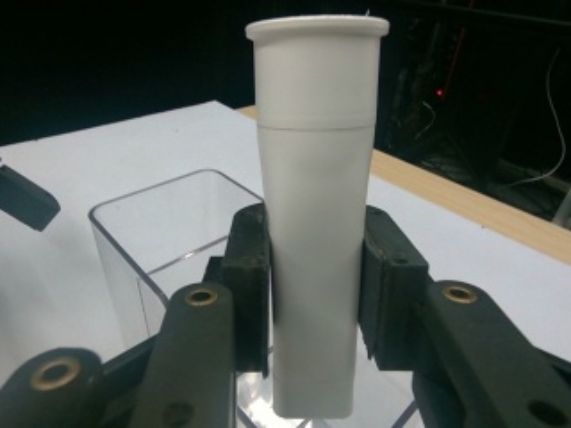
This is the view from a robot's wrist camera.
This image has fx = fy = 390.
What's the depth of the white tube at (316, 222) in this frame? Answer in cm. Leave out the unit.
8.1
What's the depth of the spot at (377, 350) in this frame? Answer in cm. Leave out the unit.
8.2
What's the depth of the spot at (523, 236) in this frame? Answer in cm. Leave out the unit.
38.8
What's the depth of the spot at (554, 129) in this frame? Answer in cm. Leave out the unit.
172.5
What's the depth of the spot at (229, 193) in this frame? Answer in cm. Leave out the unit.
18.7
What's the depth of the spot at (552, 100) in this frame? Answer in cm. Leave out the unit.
170.1
